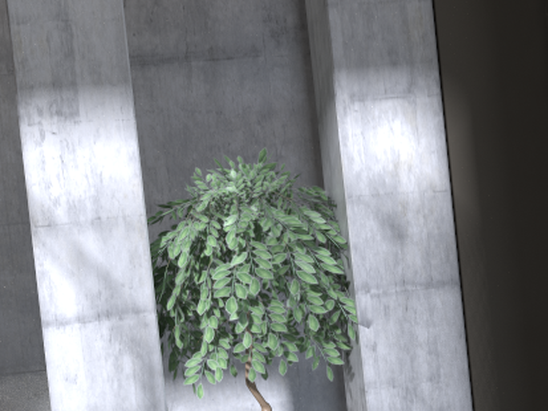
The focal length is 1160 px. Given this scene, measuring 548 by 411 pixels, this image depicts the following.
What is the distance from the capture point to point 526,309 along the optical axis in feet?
14.4

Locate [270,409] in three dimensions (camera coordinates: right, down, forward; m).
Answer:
(-0.02, 0.81, 4.61)

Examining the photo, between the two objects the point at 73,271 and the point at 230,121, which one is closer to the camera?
the point at 73,271

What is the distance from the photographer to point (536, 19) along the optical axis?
14.8 ft

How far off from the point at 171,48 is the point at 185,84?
0.24 metres

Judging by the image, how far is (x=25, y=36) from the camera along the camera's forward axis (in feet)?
14.2

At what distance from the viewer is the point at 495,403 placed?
435 centimetres

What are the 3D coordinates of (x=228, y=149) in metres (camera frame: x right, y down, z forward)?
(-0.29, -0.36, 7.79)

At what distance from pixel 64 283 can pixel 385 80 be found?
140cm

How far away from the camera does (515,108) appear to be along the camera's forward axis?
4.47 m

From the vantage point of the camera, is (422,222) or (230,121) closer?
(422,222)

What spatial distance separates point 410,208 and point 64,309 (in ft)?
4.36

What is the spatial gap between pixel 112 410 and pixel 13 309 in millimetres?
3502

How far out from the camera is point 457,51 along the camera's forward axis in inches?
176

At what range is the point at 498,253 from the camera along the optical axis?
4.41 m

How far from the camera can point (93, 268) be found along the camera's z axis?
426 cm

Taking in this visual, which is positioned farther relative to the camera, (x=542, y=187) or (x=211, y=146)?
(x=211, y=146)

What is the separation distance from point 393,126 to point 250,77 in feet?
11.6

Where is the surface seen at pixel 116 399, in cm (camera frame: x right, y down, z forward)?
(-57, 71, 422)

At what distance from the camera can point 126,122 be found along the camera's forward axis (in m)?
4.32

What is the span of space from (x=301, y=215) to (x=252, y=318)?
1.81ft
